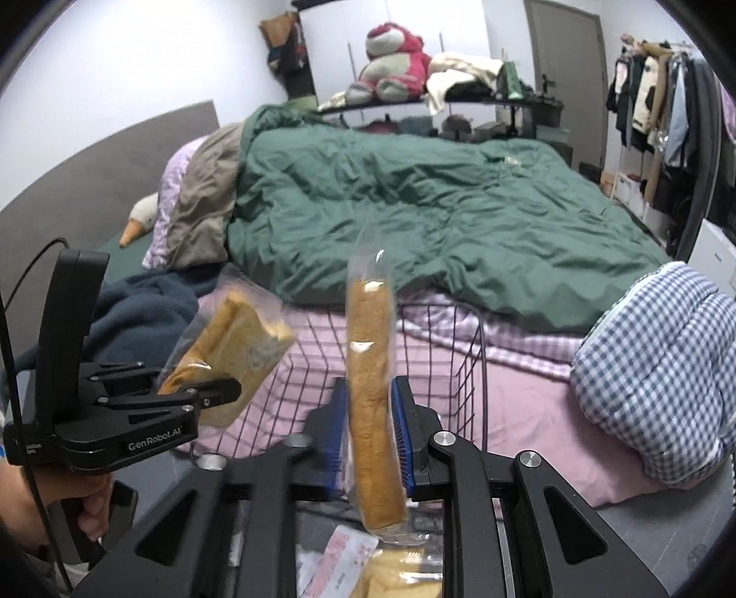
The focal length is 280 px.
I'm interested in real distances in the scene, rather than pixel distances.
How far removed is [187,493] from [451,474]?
0.065 meters

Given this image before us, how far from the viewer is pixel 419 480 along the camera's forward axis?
61 mm

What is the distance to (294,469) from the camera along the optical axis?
2.47 inches

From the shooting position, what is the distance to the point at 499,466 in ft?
0.205

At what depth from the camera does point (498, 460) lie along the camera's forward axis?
65 millimetres

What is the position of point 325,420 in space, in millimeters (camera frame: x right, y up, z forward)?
(-14, -35, 85)

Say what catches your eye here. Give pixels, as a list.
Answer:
- blue checked pillow (653, 377)

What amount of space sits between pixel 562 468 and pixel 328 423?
0.862 feet

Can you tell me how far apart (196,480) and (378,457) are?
0.222 feet

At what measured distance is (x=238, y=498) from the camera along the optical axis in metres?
0.057

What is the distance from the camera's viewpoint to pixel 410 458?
69mm

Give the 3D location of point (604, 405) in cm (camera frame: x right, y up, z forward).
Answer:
(20.5, -8.4, 17.3)

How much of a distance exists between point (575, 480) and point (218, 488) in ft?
0.974

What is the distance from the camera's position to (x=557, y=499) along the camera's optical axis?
0.045 meters

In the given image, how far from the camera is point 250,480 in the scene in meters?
0.058
